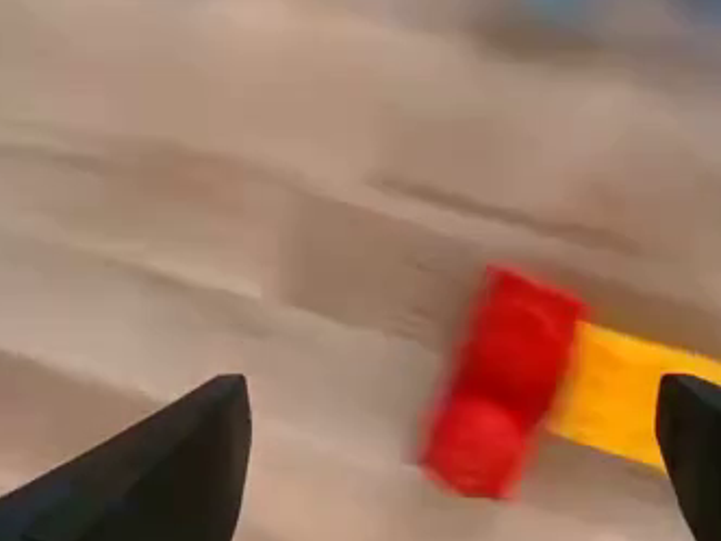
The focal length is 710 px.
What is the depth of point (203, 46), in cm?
23.8
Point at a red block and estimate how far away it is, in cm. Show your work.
Position in the image: (515, 355)
Endpoints: (463, 491), (541, 286)
Size in pixels = √((541 − 463)² + (491 − 286)²) = 219 px
True size ≈ 6.1 cm
Distance = focal length × true size / size in pixels = 710 × 6.1 / 219 = 19.8 cm
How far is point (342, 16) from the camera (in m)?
0.23
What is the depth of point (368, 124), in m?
0.23
